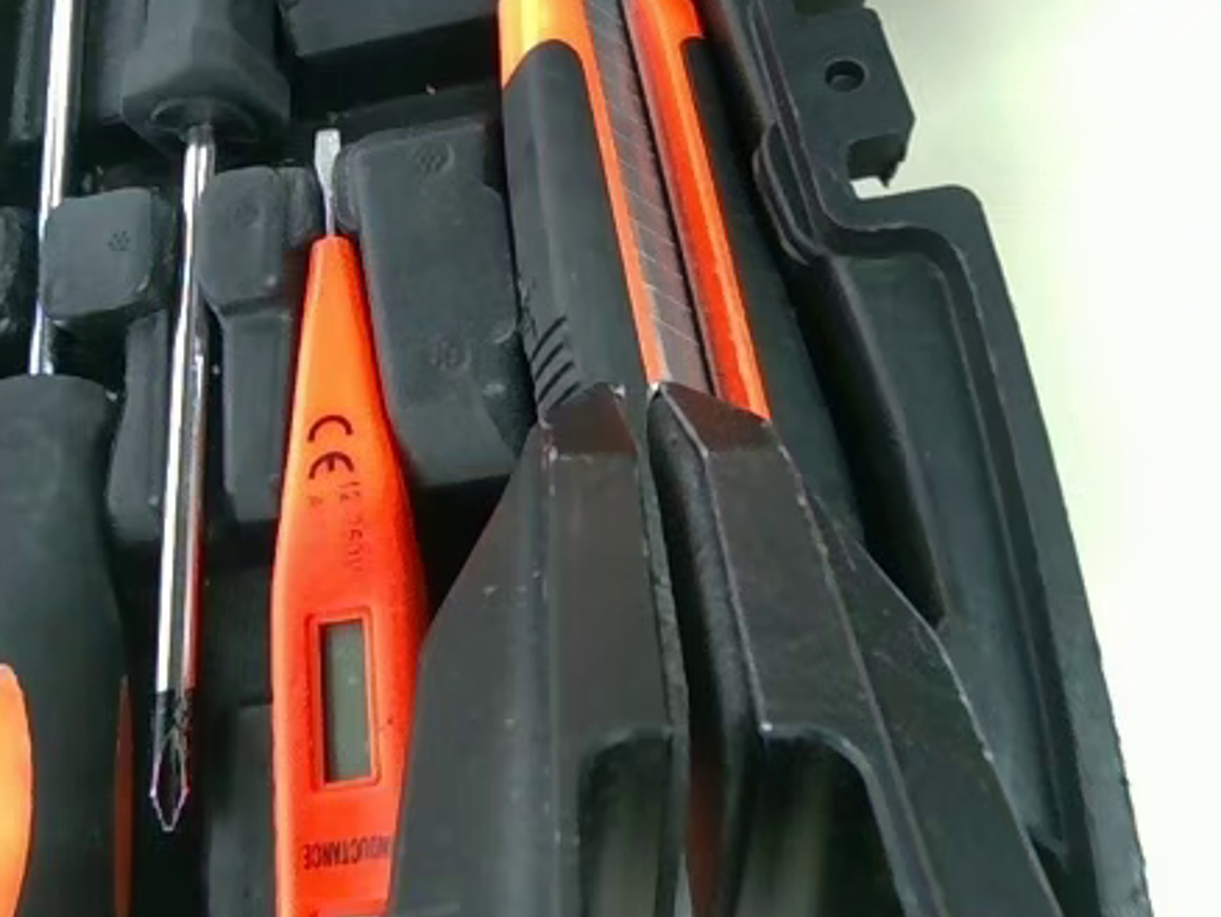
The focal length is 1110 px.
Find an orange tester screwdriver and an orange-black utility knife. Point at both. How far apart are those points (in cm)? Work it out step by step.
Orange tester screwdriver: at (344, 614), depth ~ 12.4 cm
Orange-black utility knife: at (623, 154), depth ~ 13.5 cm
Difference in the image plane ~ 6.3 cm
Depth difference = 13.5 - 12.4 = 1.1 cm
Straight-line distance = sqrt(difference in the image plane**2 + depth difference**2) = sqrt(6.3**2 + 1.1**2) = 6.4 cm
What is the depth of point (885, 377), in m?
0.122
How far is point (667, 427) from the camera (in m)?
0.091
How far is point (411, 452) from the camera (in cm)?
13.3
